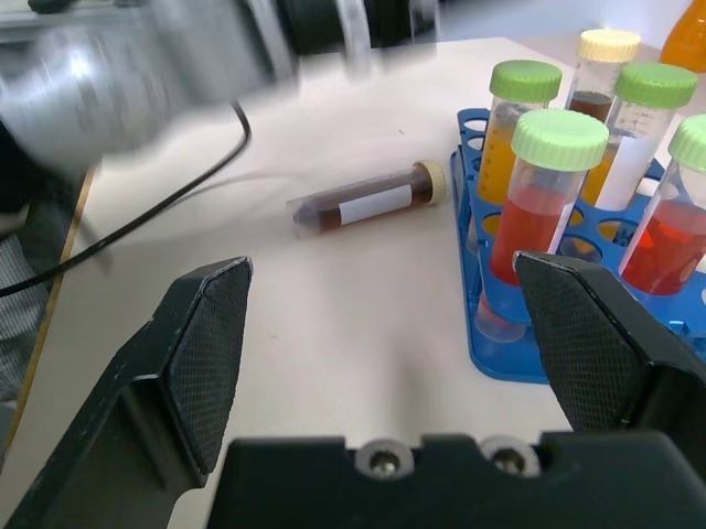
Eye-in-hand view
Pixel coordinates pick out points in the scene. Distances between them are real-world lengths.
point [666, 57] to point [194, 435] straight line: 73 centimetres
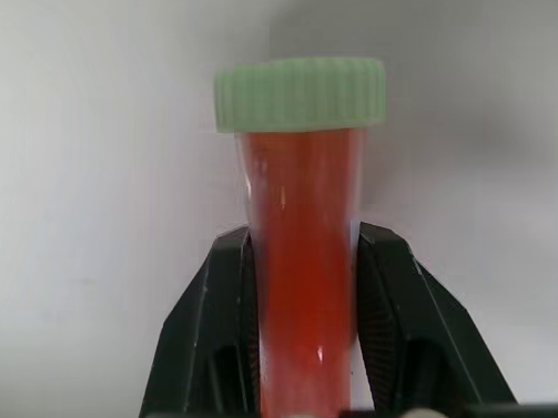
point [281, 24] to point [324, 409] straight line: 9 centimetres
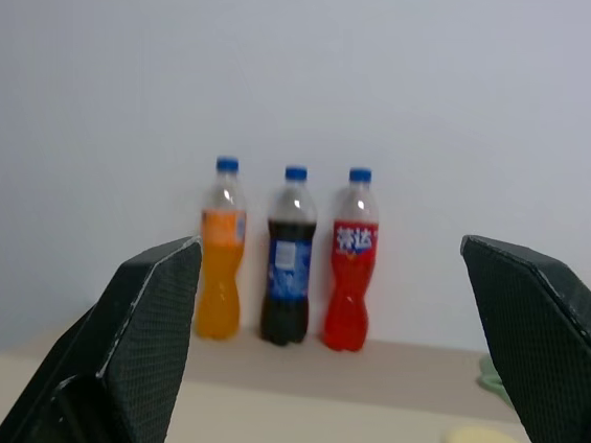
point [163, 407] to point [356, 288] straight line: 50 centimetres
